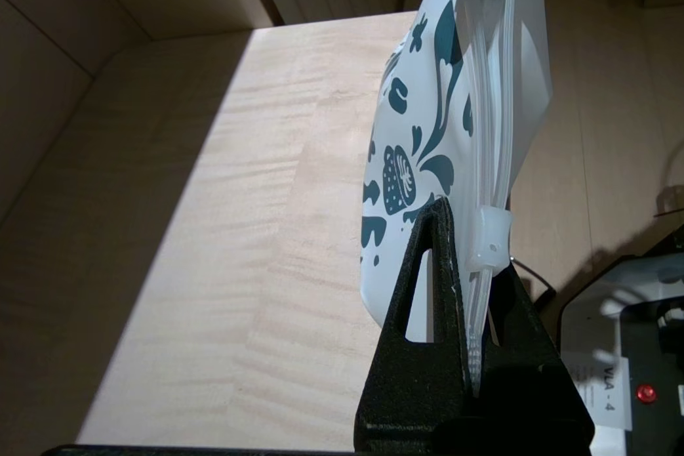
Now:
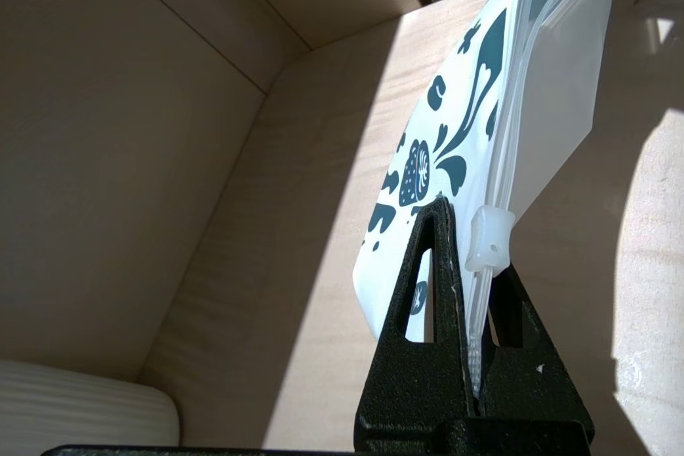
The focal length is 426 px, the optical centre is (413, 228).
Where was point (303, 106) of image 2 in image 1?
[140, 101]
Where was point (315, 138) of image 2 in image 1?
[152, 138]
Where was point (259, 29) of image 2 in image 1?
[89, 7]
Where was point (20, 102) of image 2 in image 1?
out of view
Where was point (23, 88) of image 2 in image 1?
out of view
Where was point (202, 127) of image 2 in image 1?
[6, 106]
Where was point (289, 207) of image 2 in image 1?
[117, 206]
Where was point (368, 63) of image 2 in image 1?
[216, 70]
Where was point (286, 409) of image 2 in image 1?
[104, 410]
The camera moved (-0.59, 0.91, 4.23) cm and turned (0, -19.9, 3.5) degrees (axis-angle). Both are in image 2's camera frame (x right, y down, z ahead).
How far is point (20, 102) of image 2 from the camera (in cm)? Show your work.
In image 1: out of view, so can't triangulate
Estimated depth: about 25.8 cm
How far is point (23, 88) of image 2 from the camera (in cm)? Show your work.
In image 1: out of view, so can't triangulate
Estimated depth: about 25.9 cm
